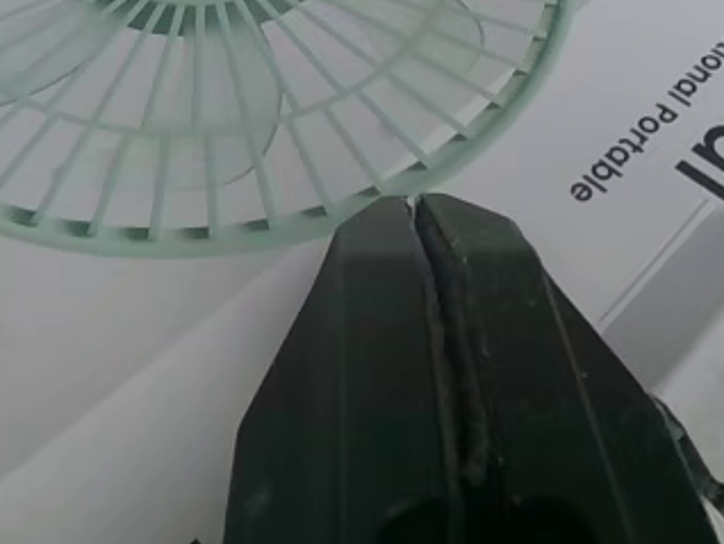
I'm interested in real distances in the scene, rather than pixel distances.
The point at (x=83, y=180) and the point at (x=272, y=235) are 2.4 cm apart.
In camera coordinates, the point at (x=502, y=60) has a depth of 12.0 cm.
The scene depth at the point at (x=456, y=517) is 6.2 cm.
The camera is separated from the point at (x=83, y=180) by 10.9 cm.
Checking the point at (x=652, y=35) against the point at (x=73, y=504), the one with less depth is the point at (x=73, y=504).
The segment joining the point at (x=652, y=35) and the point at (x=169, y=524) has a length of 8.9 cm.
